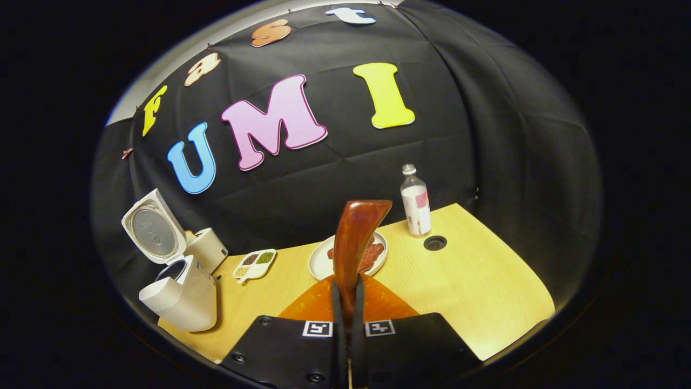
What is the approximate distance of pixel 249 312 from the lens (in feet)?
0.916

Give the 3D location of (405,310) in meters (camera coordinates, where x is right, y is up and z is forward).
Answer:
(0.033, -0.072, 0.075)

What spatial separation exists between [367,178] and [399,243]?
273 millimetres

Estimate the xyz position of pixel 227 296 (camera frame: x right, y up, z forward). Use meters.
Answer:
(-0.362, -0.334, 0.340)

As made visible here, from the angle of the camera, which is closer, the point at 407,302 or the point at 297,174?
the point at 407,302

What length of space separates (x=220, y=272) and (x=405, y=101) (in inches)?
38.71

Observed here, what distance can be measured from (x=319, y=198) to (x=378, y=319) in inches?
21.23

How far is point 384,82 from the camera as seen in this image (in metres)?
0.445

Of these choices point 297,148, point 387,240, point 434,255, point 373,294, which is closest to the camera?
point 373,294

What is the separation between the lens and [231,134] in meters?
0.487

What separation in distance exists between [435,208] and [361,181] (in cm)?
32.1

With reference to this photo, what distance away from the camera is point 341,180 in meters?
0.570

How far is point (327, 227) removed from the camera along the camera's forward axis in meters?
0.634

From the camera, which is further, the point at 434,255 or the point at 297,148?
the point at 297,148

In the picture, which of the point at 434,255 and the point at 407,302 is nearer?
the point at 407,302

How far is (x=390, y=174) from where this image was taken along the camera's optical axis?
56.5cm

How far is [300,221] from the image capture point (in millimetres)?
624

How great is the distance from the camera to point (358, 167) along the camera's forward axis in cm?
55.5

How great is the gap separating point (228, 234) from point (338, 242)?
0.780 m

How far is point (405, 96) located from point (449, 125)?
0.666 ft

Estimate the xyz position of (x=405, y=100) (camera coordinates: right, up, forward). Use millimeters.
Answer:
(200, 378, 472)

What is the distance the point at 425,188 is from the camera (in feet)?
1.134

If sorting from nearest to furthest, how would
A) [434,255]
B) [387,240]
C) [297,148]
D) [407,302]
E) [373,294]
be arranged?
[373,294], [407,302], [434,255], [387,240], [297,148]
